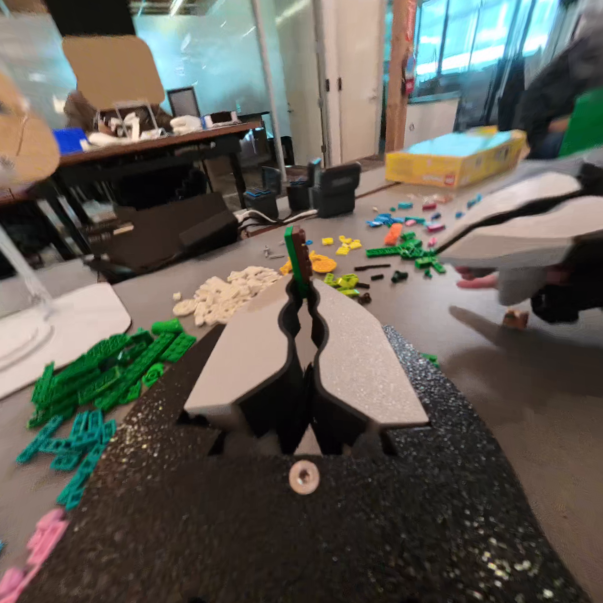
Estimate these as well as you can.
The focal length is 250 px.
more remote of the spot at (92, 596) and the spot at (567, 464): spot at (567, 464)
camera depth of the spot at (424, 330) (cm): 23.0
camera distance the spot at (99, 74) minus the spot at (99, 337) (cm): 81.8
the spot at (488, 188) compared to the spot at (203, 178), nearer: spot at (488, 188)
range the spot at (488, 188) to the spot at (99, 337) (cm): 69.2
the spot at (567, 464) / the spot at (203, 178) distance (cm): 227.4
